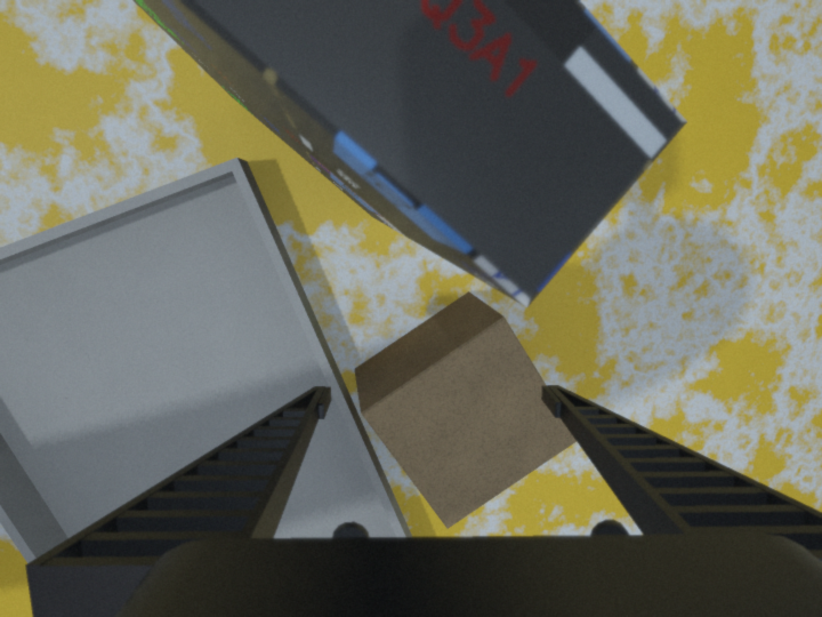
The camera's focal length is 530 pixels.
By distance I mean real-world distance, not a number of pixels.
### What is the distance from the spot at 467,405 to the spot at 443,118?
18.2 cm

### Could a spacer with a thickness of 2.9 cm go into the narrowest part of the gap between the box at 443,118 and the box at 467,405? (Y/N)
Y

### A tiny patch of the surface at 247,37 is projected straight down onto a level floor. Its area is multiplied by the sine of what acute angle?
89 deg

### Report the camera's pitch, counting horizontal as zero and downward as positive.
75 deg

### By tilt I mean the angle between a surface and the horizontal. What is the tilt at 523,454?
0 deg

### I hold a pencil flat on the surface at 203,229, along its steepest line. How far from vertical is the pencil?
90 deg

